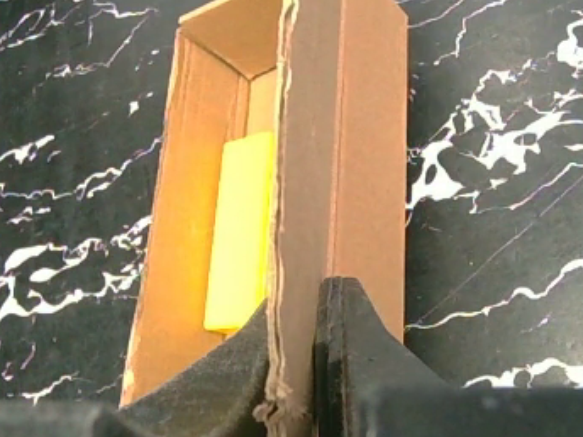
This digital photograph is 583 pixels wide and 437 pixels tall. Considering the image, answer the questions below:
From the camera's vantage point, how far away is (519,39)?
0.292 meters

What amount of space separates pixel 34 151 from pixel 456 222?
0.243m

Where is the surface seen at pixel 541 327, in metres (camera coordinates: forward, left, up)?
(0.249, -0.096, -0.042)

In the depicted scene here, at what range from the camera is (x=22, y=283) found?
0.358 m

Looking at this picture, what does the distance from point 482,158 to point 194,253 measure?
130 mm

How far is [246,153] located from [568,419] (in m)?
0.273

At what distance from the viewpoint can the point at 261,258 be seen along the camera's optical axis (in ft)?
0.919

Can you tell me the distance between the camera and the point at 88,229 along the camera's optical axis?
13.88 inches

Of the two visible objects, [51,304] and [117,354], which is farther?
[51,304]

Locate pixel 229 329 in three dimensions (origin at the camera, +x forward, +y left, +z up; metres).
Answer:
(0.282, 0.025, -0.046)

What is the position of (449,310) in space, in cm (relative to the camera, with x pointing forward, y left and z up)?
(26.5, -6.4, -3.7)

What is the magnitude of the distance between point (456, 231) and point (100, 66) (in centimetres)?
23.0

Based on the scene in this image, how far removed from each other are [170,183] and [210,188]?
0.023m

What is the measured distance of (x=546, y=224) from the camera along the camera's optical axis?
26.1 cm

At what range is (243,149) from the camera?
305mm

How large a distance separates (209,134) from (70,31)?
0.157 metres

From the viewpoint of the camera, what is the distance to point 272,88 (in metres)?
0.327

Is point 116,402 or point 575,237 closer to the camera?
point 575,237

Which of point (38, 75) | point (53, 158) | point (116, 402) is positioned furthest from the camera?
point (38, 75)

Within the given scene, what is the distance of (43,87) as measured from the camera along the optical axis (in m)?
0.403

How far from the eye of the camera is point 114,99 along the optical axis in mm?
376

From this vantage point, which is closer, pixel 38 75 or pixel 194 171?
pixel 194 171

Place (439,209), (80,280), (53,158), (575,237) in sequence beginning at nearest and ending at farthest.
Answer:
(575,237), (439,209), (80,280), (53,158)
